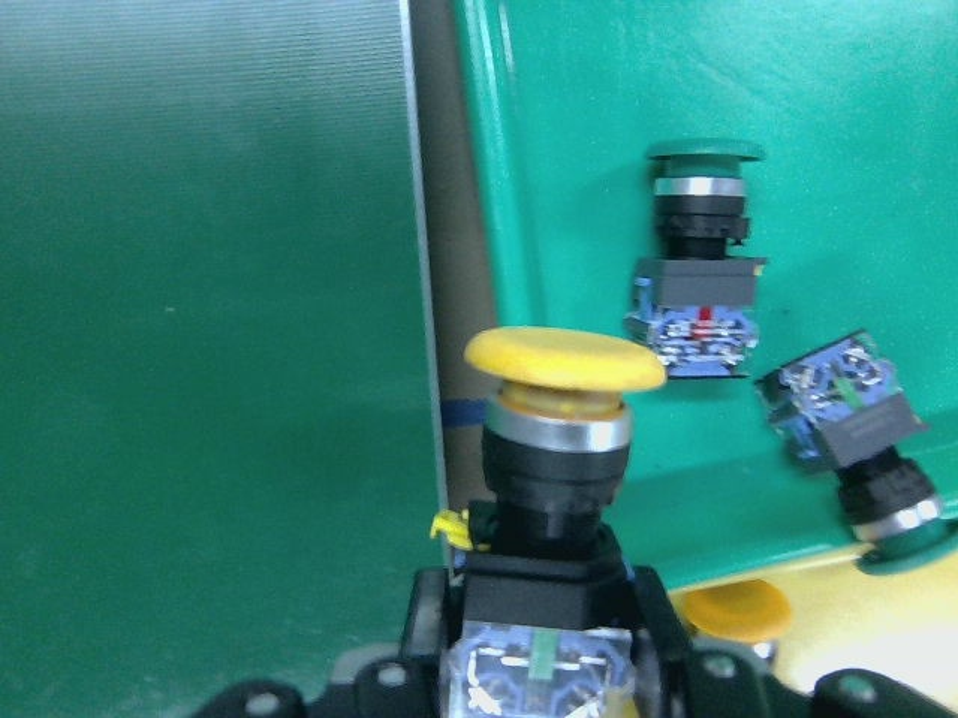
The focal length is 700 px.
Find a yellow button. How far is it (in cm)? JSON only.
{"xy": [527, 355], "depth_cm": 13.8}
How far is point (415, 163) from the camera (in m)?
0.170
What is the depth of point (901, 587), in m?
0.296
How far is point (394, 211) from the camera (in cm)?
17.1
